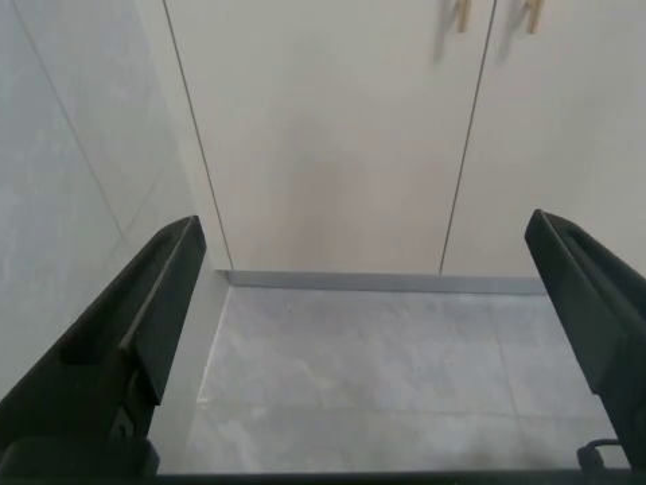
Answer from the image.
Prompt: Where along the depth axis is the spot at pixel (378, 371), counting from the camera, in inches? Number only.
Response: 31.4

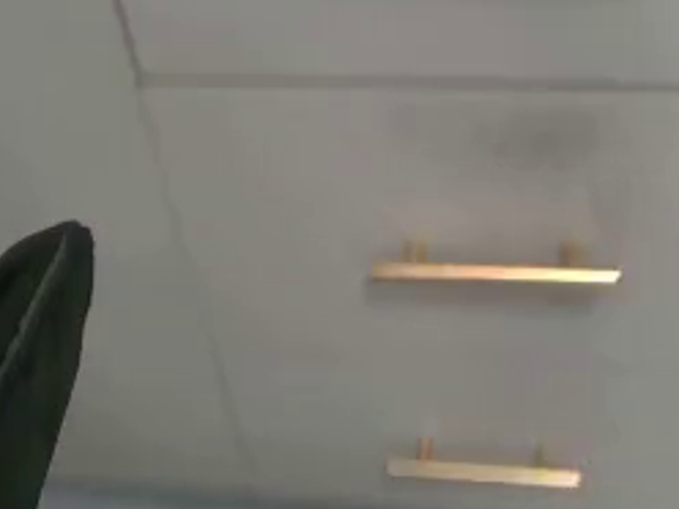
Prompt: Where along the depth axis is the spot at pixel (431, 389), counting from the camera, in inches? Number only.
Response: 25.5

